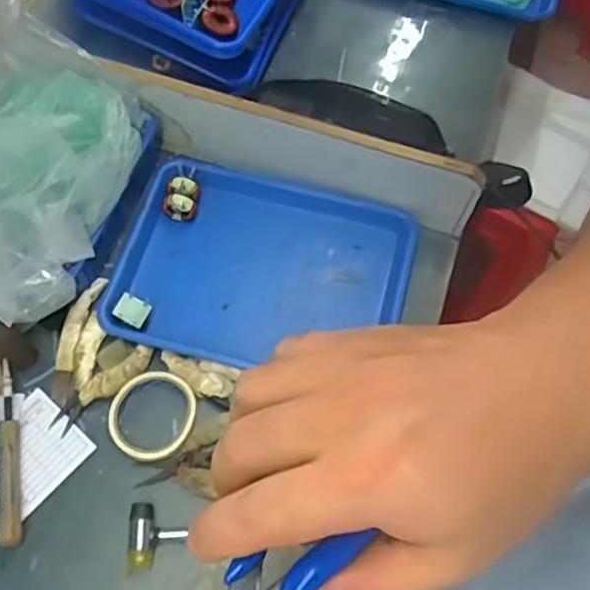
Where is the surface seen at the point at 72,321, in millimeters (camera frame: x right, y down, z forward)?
(-263, 32, 766)

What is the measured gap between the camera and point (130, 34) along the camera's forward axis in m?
0.828

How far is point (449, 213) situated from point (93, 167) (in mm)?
418

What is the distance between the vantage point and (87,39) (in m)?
0.861

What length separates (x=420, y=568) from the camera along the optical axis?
9.53 inches

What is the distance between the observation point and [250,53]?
0.871 meters

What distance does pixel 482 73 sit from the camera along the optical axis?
0.999 meters

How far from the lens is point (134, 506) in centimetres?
66.7

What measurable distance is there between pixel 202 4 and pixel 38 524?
2.079ft

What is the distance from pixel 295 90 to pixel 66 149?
0.307 meters

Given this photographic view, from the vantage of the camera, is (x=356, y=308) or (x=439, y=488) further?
(x=356, y=308)

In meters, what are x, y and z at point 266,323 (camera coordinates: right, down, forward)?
(-0.034, 0.034, 0.775)

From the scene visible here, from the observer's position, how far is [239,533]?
239 mm

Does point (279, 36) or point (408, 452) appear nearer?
point (408, 452)

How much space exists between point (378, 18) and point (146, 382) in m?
0.663

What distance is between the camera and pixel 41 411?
714 mm

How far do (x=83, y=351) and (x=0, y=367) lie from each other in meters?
0.091

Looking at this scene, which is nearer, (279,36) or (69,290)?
(69,290)

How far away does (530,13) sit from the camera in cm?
99.7

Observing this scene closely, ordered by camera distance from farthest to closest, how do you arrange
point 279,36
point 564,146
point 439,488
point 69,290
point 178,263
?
1. point 564,146
2. point 279,36
3. point 178,263
4. point 69,290
5. point 439,488

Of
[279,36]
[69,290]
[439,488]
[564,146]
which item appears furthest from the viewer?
[564,146]

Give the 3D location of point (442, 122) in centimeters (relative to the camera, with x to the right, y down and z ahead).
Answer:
(23.1, -27.1, 103.9)

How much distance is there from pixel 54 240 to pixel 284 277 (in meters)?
0.284
